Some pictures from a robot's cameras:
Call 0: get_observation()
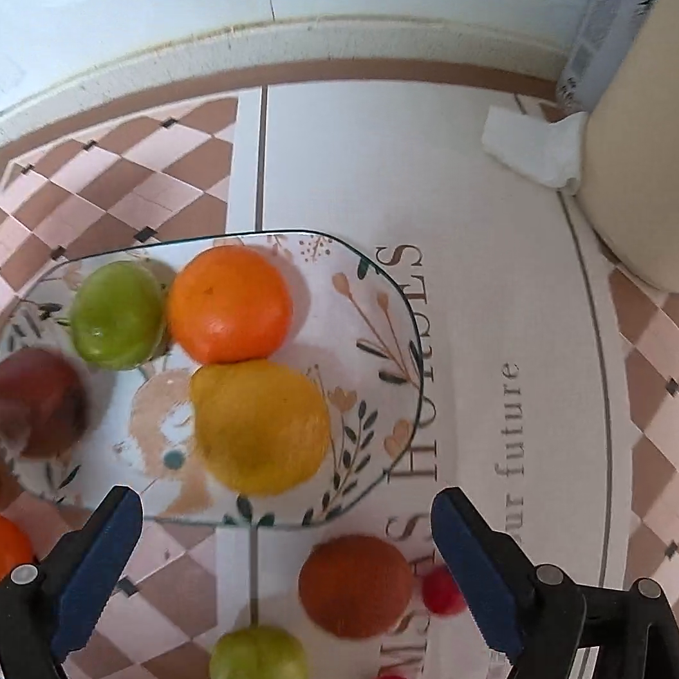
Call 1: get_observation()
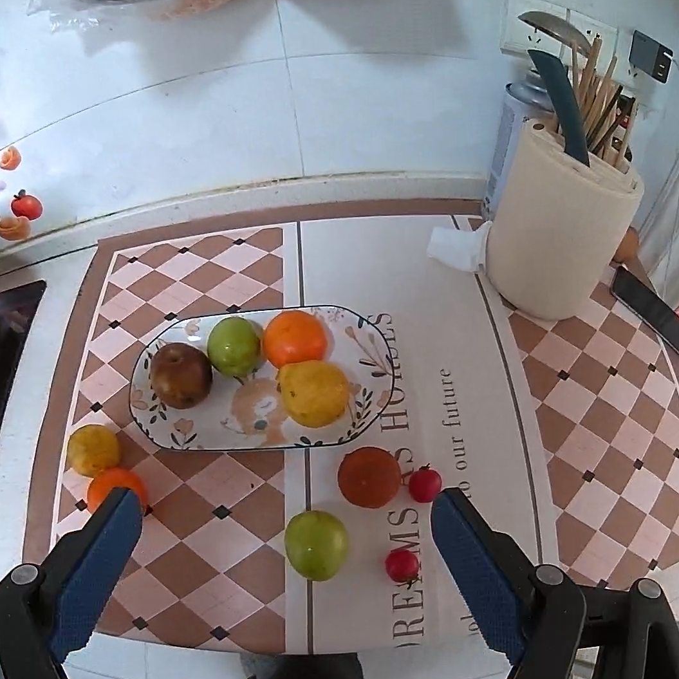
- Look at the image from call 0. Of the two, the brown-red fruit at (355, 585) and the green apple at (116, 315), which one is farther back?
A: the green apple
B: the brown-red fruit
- A
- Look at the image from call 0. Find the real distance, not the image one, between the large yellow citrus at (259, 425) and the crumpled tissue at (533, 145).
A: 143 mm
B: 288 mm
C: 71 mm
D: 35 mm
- B
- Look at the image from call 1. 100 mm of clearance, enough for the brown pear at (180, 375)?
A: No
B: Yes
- B
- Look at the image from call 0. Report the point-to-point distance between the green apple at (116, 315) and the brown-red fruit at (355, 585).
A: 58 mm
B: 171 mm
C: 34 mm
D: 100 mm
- B
